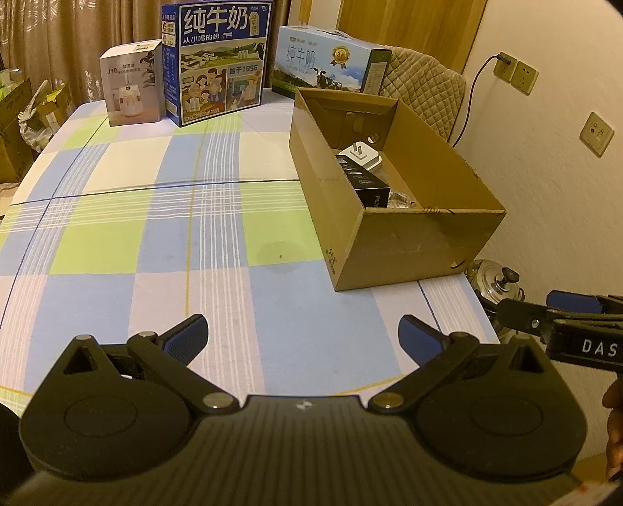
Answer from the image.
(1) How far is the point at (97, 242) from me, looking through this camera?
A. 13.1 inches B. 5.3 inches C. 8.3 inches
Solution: A
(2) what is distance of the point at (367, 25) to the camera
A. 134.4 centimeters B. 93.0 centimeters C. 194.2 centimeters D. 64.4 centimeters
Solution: D
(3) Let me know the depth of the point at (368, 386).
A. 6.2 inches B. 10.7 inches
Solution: B
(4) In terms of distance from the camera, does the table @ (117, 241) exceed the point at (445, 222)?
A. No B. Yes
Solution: B
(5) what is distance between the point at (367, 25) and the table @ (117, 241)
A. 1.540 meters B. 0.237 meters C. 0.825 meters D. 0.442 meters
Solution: C
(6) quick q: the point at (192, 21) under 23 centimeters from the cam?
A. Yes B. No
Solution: B
